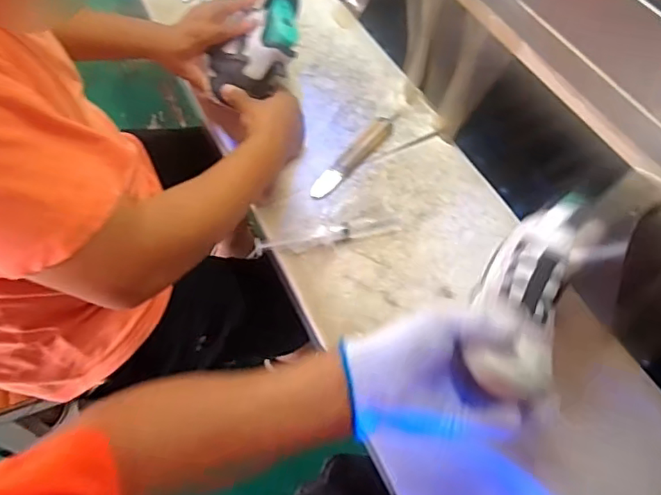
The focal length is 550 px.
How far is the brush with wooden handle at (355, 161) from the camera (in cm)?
75.5
